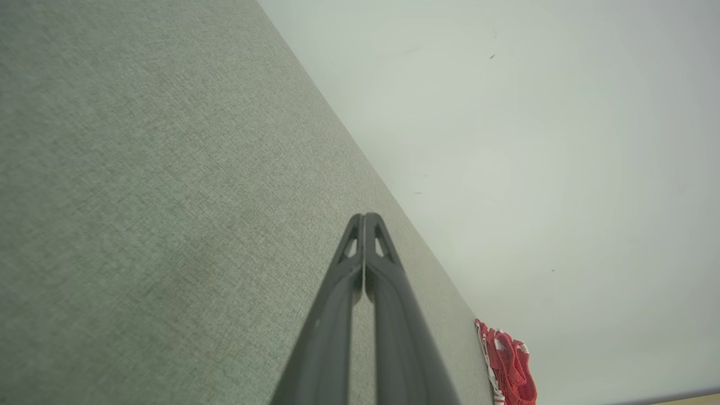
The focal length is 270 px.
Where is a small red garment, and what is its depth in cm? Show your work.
Pixel: (509, 365)
Edge pixels: (488, 366), (529, 355)
Apparent span = sqrt((529 - 488)^2 + (366 - 355)^2) = 42 px
True span ≈ 8.3 cm
Depth = focal length * true span / apparent span = 270 * 8.3 / 42 = 53.4 cm
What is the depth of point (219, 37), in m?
0.255
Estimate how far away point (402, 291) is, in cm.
7.3
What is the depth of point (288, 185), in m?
0.244
